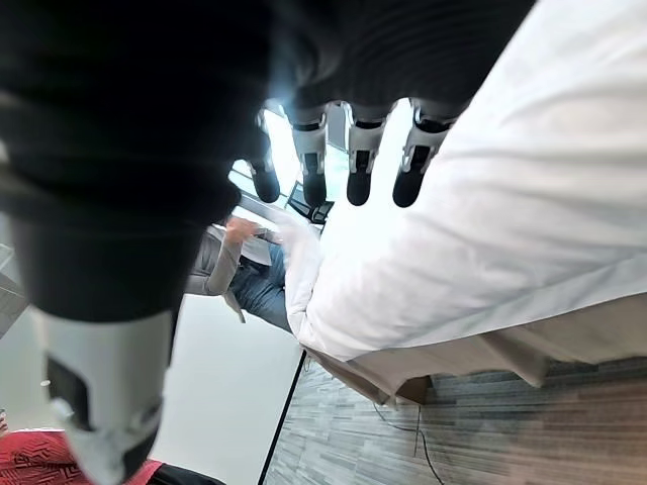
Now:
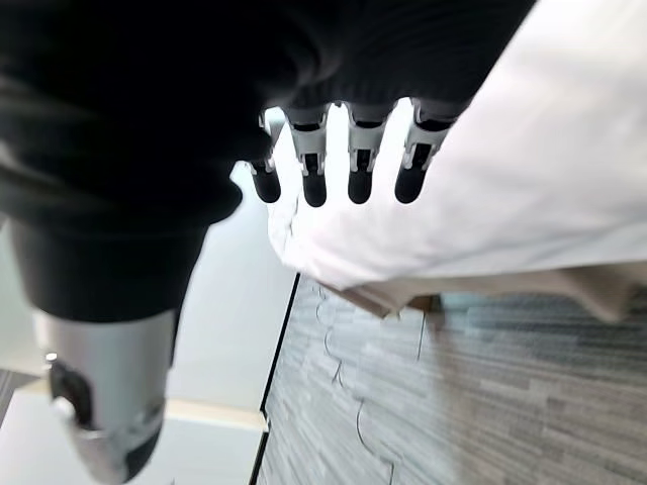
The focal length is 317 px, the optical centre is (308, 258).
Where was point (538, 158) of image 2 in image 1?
[443, 264]
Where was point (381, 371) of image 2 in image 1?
[379, 470]
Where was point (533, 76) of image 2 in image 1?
[436, 229]
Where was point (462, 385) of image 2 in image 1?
[454, 477]
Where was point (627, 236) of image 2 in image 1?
[492, 305]
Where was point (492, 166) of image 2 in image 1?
[426, 267]
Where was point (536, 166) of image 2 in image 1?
[443, 268]
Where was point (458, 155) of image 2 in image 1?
[411, 261]
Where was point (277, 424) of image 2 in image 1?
out of view
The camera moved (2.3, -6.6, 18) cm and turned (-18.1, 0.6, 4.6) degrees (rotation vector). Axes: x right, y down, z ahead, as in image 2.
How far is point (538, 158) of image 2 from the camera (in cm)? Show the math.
Match in image 1: (443, 264)
Lens distortion: small
Corrected for the turn = (443, 264) rotated by (18.1, -0.6, -4.6) degrees = (442, 150)
Parallax in x = 442 - 538 = -96 px
Pixels from centre = 442 - 308 = 134 px
Depth = (focal length · move right - pixels from centre · move ahead) / parallax = (317 · 2.3 - 134 · 18) / (-96) = (729.1 - 2412) / (-96) = -1682.9 / (-96) = 17.5 cm
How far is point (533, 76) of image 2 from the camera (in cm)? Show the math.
Match in image 1: (436, 229)
Lens distortion: small
Corrected for the turn = (436, 229) rotated by (18.1, -0.6, -4.6) degrees = (436, 110)
Parallax in x = 436 - 533 = -97 px
Pixels from centre = 436 - 308 = 128 px
Depth = (focal length · move right - pixels from centre · move ahead) / parallax = (317 · 2.3 - 128 · 18) / (-97) = (729.1 - 2304) / (-97) = -1574.9 / (-97) = 16.2 cm
